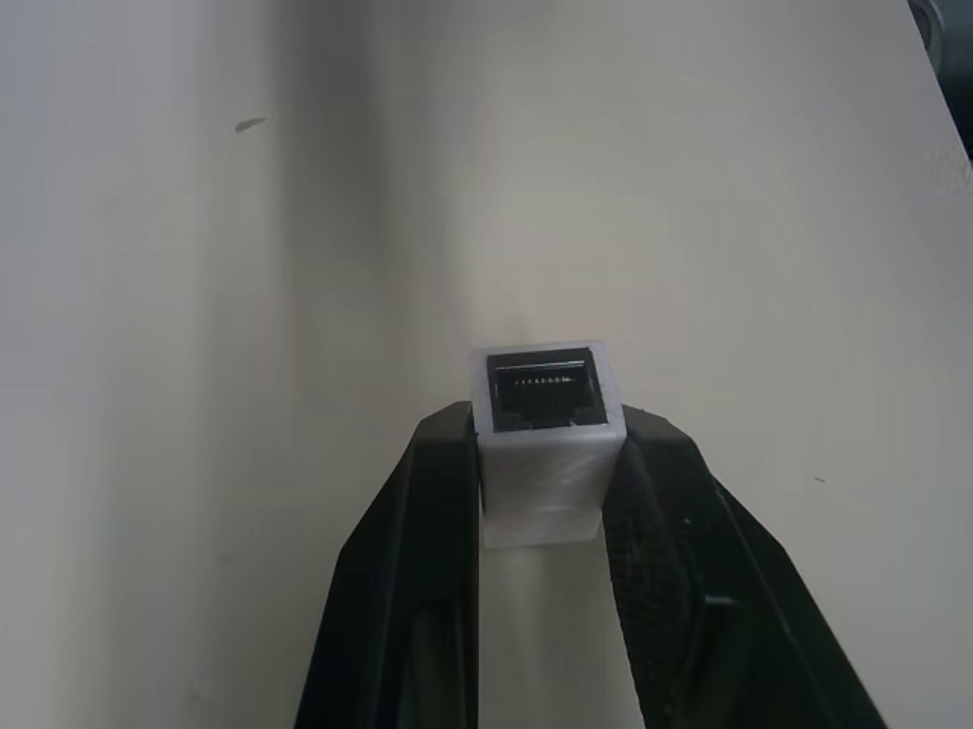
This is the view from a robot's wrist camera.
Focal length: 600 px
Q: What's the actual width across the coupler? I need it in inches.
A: About 0.8 inches
